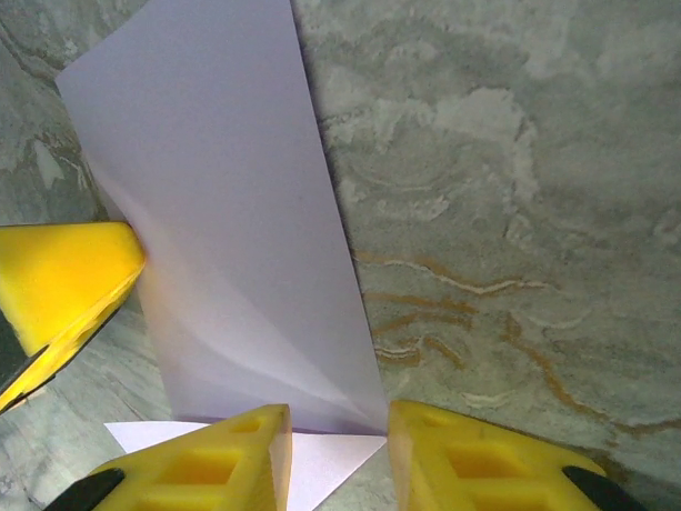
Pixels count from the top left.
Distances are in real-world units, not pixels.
- Determine the distance from the spot at (x=131, y=454) to the spot at (x=18, y=64).
- 14.9 cm
- How far back from the lens is the spot at (x=610, y=474)?
- 6.8 cm
- Which is farther from the spot the photo was taken from, the spot at (x=507, y=201) or the spot at (x=73, y=26)?
- the spot at (x=73, y=26)
- is the spot at (x=273, y=461) further away than 4 cm from cam
(Y/N)
- Y
- Measure how much further back the spot at (x=18, y=64) is relative to the spot at (x=384, y=314).
- 6.4 cm
- How far off is the spot at (x=131, y=454) from whoever took this picture?
- 6.9 cm
